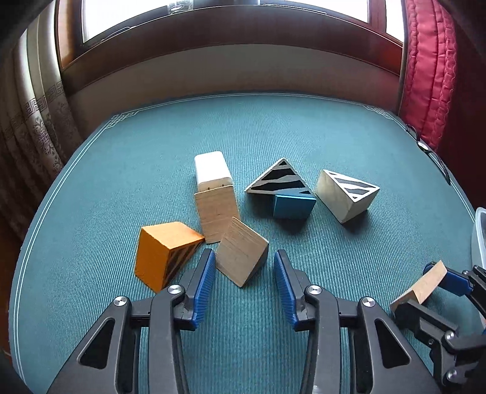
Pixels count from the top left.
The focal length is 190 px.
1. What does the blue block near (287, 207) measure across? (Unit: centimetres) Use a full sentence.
The real-world width of the blue block near (287, 207) is close to 3.1 centimetres.
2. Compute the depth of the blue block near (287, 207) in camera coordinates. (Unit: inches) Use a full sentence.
From the lens, the blue block near (287, 207) is about 5.4 inches away.
